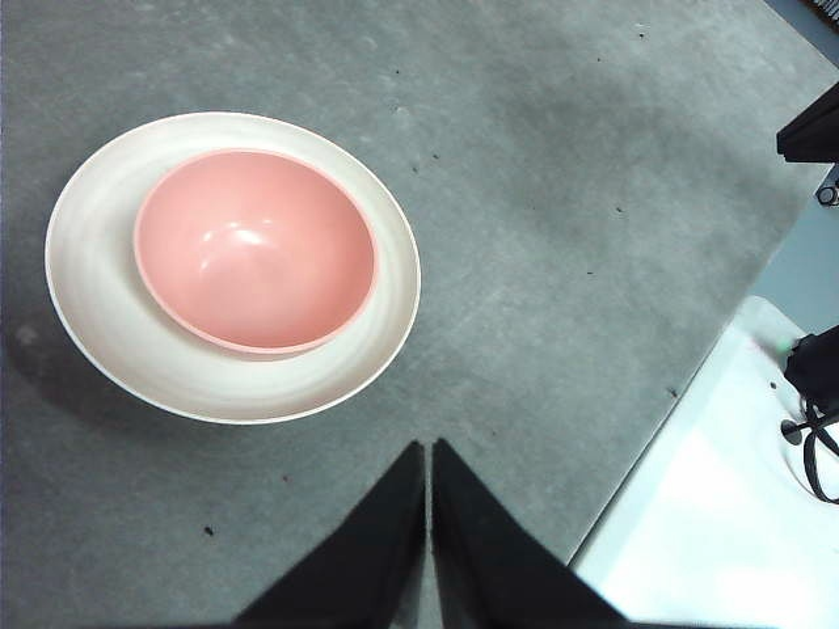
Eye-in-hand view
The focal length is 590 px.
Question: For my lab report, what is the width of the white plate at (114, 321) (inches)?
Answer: 8

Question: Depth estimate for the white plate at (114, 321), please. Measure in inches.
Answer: 11

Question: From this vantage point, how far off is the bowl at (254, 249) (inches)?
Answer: 14

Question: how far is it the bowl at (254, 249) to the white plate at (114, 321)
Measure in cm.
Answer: 10

